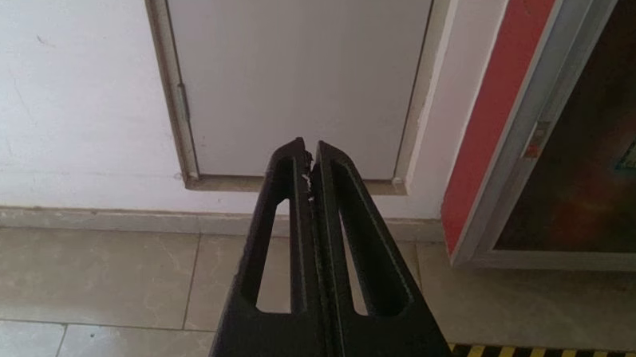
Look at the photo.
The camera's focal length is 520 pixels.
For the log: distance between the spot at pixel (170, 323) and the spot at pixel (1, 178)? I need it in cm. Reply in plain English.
Straight-line distance, the spot at pixel (170, 323) to the spot at pixel (1, 178): 58.9 centimeters.
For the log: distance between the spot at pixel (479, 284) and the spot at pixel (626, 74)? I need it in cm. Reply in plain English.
Straight-line distance, the spot at pixel (479, 284) to the spot at pixel (626, 74): 67.8 centimeters.
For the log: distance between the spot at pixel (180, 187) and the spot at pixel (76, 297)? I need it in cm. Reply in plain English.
Straight-line distance, the spot at pixel (180, 187) to the spot at pixel (76, 297): 39.5 centimeters.
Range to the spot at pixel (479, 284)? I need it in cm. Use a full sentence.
Measured from the camera, the spot at pixel (479, 284) is 137.3 centimeters away.
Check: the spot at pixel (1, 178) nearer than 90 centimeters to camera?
No.
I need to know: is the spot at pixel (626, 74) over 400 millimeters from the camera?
Yes.
